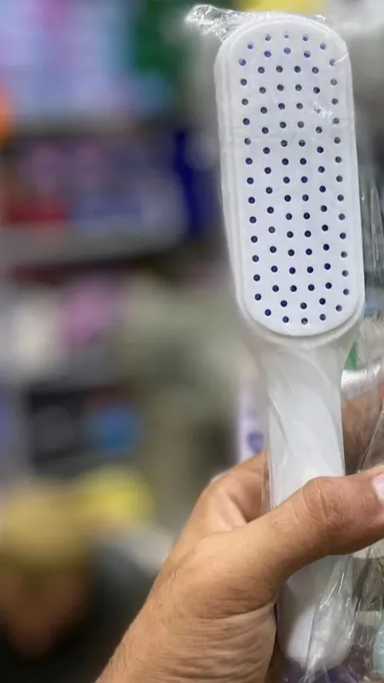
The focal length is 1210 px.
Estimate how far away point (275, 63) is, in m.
0.42
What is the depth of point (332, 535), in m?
0.41
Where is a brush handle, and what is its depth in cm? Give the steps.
Position in the image: (296, 467)
Edge pixels: (301, 349), (304, 664)
Size in the image = √((304 - 301)² + (664 - 349)²) = 315 px
True size ≈ 11.2 cm
Depth = focal length × true size / size in the image = 1210 × 11.2 / 315 = 43.0 cm
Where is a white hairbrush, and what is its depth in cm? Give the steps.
Position in the image: (292, 254)
Edge pixels: (276, 14), (328, 664)
Size in the image = √((328 - 276)² + (664 - 14)²) = 652 px
True size ≈ 22.7 cm
Depth = focal length × true size / size in the image = 1210 × 22.7 / 652 = 42.1 cm
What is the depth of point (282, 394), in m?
0.43
